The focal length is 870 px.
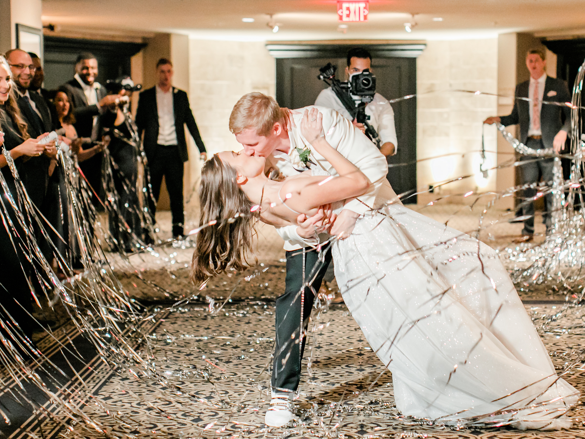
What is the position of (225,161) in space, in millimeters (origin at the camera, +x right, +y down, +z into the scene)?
(-234, -202, 3037)

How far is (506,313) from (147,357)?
1.77 meters

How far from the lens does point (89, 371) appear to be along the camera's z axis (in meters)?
3.91

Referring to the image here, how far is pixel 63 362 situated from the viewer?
13.4 feet

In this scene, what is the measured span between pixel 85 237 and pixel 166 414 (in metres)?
1.57

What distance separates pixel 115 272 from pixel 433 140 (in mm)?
8249

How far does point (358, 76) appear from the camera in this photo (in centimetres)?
498

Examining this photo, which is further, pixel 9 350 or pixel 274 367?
pixel 9 350

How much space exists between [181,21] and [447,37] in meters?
4.28

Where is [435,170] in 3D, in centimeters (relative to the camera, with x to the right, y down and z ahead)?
(226, -77, 1361)

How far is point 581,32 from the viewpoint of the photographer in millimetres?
11692

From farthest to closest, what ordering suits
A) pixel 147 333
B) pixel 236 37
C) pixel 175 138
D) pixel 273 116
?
pixel 236 37, pixel 175 138, pixel 147 333, pixel 273 116

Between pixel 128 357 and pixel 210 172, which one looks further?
pixel 128 357

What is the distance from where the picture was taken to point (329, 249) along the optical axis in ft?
10.3

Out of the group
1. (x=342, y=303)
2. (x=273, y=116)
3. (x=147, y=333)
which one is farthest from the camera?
(x=342, y=303)

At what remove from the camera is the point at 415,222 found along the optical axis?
3.10 meters

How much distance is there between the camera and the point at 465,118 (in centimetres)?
1341

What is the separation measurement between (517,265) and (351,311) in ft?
12.0

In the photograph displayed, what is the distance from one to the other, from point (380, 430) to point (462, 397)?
30 centimetres

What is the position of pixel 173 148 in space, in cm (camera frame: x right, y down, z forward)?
(-110, -66, 811)

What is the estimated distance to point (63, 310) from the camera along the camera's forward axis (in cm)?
525

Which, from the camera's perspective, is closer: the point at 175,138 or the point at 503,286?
the point at 503,286

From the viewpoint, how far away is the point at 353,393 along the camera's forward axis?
3.46 m
